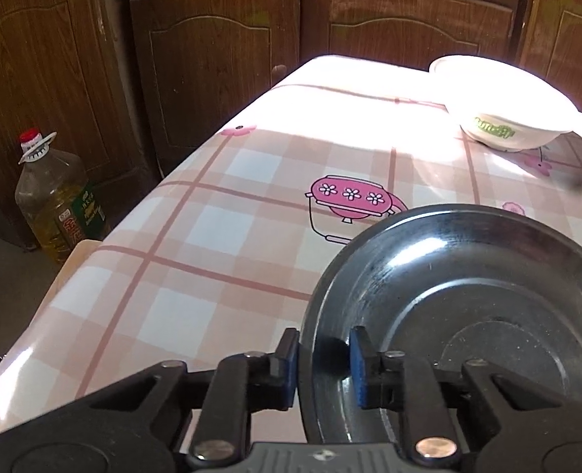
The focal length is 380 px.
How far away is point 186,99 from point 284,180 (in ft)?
1.956

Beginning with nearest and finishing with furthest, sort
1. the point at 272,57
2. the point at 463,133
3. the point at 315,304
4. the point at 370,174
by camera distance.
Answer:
the point at 315,304, the point at 370,174, the point at 463,133, the point at 272,57

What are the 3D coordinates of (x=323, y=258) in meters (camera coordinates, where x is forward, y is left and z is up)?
(0.217, -0.019, -0.012)

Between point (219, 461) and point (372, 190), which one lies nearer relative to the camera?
point (219, 461)

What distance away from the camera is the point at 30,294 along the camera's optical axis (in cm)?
75.7

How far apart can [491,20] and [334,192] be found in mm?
510

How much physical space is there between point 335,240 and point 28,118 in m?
0.766

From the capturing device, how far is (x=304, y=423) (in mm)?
119

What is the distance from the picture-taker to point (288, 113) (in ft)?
1.101

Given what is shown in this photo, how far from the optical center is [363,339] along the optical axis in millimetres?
126

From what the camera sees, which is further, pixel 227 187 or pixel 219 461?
pixel 227 187

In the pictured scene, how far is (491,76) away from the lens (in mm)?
327

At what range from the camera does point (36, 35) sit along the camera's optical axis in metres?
0.547

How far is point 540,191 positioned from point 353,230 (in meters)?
0.176

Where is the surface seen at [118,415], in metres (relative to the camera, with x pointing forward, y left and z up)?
(0.067, 0.037, -0.037)

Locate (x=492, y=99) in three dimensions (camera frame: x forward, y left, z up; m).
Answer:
(0.329, -0.203, 0.144)

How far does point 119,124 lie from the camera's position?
2.600 feet

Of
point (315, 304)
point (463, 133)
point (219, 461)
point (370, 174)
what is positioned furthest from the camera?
point (463, 133)

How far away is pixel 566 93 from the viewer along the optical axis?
51.6cm

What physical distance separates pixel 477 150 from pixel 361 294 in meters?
0.214

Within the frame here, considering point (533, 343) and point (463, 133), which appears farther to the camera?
point (463, 133)

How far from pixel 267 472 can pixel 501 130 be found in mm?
305

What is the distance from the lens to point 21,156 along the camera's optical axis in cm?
67.0
